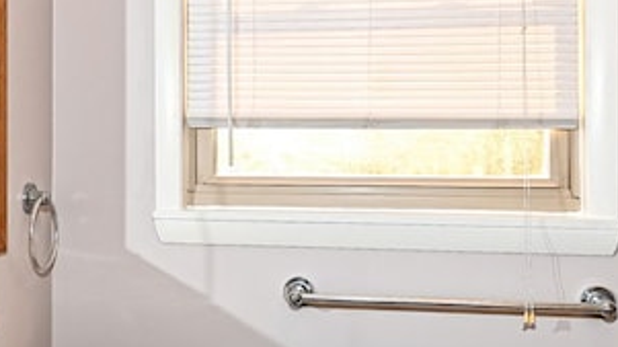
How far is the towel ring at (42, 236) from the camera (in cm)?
198.4
